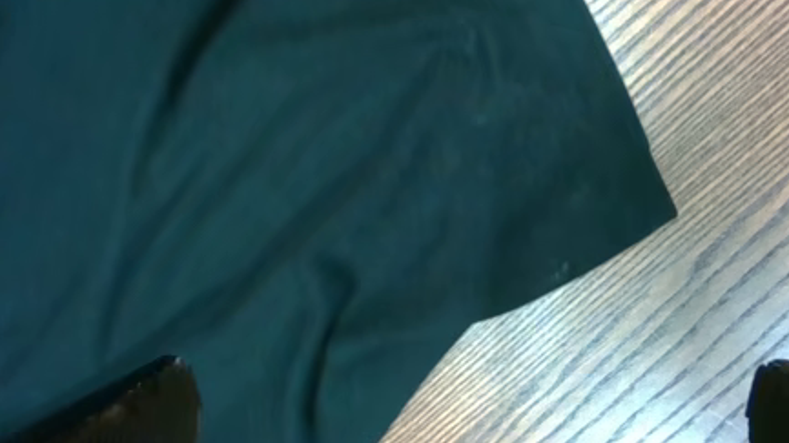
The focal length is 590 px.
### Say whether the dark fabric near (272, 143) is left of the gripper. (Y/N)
Y.

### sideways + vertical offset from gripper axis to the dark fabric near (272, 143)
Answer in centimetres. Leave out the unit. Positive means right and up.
-10.1, -3.7

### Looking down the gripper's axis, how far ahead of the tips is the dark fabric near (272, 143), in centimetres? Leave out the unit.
20.3

